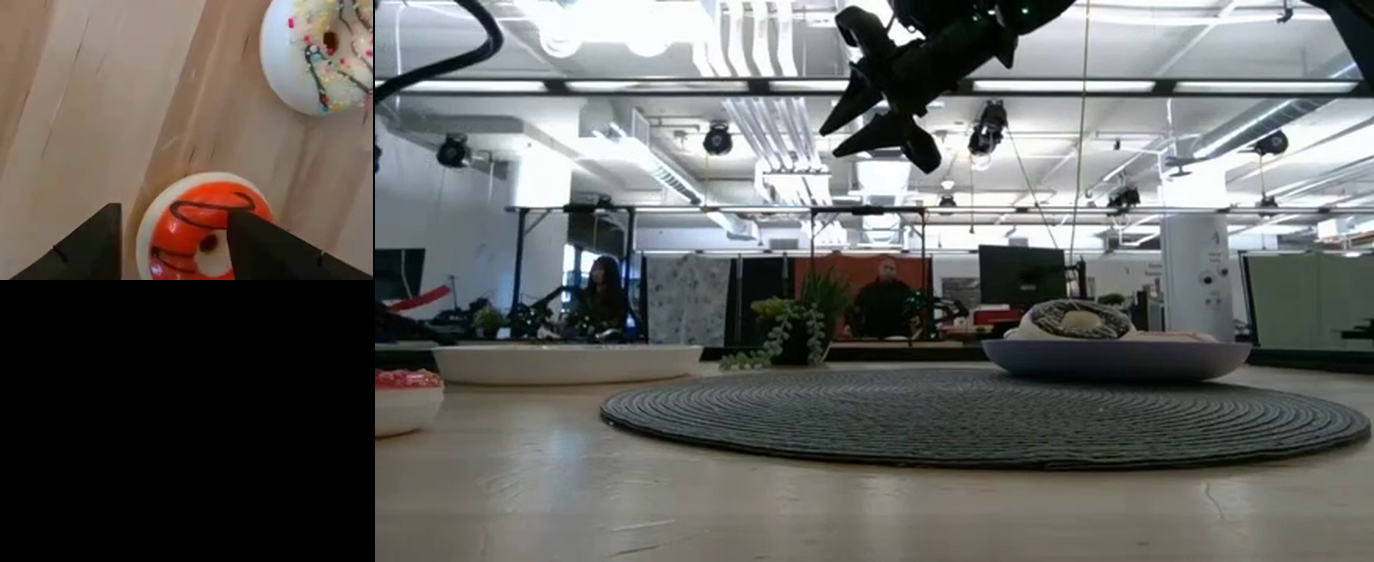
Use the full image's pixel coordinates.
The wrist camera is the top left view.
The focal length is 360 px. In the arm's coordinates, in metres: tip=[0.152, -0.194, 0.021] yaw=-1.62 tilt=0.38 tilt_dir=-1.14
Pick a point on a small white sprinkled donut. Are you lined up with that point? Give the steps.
Small white sprinkled donut: at (331, 37)
Going straight down, the gripper lands at: (156, 202)
Offset right in the picture ≈ 0.059 m
Offset up in the picture ≈ 0.057 m
Picture right, in the arm's axes = (cos(yaw), sin(yaw)) = (cos(-1.62), sin(-1.62)) = (-0.049, -0.999)
Picture up, in the arm's axes = (-sin(yaw), cos(yaw)) = (0.999, -0.049)
Move = offset right × picture right + offset up × picture up = 0.059 × (-0.049, -0.999) + 0.057 × (0.999, -0.049) = (0.054, -0.062) m
Goal = tip + move = (0.152, -0.194) + (0.054, -0.062) = (0.206, -0.256) m
Distance to move = √(0.054² + (-0.062)²) = 0.082 m
Lined up (within 0.02 m)? 0.082 ≥ 0.02, so no
